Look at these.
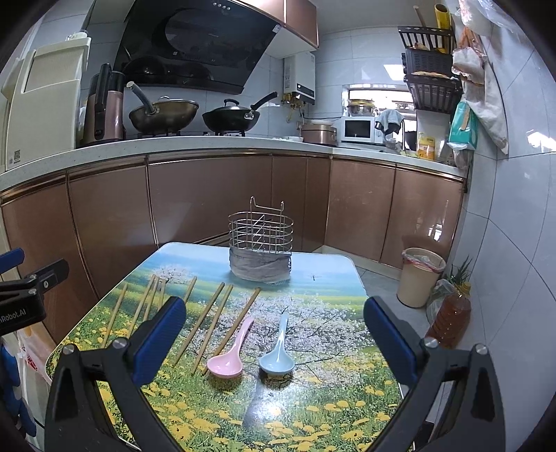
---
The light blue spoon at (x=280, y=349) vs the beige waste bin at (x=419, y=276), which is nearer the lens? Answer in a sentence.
Checking the light blue spoon at (x=280, y=349) against the beige waste bin at (x=419, y=276), the one with less depth is the light blue spoon.
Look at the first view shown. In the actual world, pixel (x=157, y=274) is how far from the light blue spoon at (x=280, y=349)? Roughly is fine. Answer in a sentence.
The straight-line distance between pixel (x=157, y=274) and the light blue spoon at (x=280, y=349) is 37 cm.
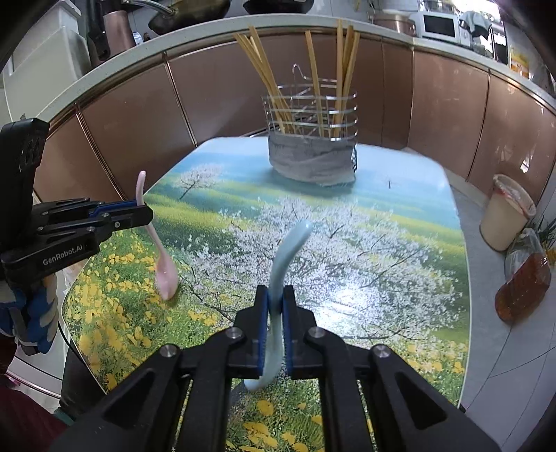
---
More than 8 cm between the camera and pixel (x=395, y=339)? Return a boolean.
True
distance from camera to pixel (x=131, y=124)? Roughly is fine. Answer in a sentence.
The estimated depth of pixel (x=131, y=124) from the camera is 40 cm.
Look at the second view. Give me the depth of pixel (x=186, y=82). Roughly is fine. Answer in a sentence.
Looking through the camera, pixel (x=186, y=82) is about 41 cm away.
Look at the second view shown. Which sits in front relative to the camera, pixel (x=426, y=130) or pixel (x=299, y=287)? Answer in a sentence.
Weighing pixel (x=426, y=130) against pixel (x=299, y=287) for camera distance, the nearer is pixel (x=299, y=287).
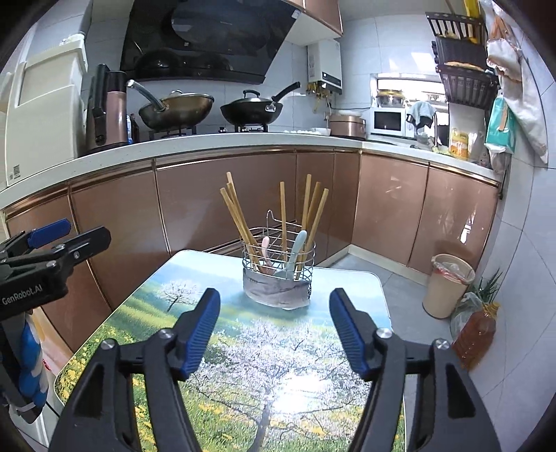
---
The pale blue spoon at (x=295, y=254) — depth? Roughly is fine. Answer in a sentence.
In camera coordinates, the pale blue spoon at (x=295, y=254) has a depth of 36 cm.
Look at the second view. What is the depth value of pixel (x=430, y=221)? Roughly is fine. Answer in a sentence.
The range from the camera to pixel (x=430, y=221) is 24 cm.
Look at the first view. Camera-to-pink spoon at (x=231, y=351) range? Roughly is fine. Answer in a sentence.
The range from the camera to the pink spoon at (x=231, y=351) is 29 cm.
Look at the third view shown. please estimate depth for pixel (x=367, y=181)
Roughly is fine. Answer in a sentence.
The image puts pixel (x=367, y=181) at a depth of 122 cm.
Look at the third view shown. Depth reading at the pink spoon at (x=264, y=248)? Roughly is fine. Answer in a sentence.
Looking through the camera, the pink spoon at (x=264, y=248) is about 37 cm away.
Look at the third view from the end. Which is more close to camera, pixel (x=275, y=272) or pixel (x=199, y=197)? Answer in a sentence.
When pixel (x=275, y=272) and pixel (x=199, y=197) are compared by distance to the camera, the closer is pixel (x=275, y=272).
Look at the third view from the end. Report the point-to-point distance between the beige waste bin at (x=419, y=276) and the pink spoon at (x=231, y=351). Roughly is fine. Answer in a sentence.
The distance from the beige waste bin at (x=419, y=276) to the pink spoon at (x=231, y=351) is 103 cm.
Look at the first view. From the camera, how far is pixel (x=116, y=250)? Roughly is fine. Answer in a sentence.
The depth at pixel (x=116, y=250) is 51 cm.
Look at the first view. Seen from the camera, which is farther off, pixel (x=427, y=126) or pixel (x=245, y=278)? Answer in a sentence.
Of the pair pixel (x=427, y=126) and pixel (x=245, y=278), the one farther out is pixel (x=427, y=126).
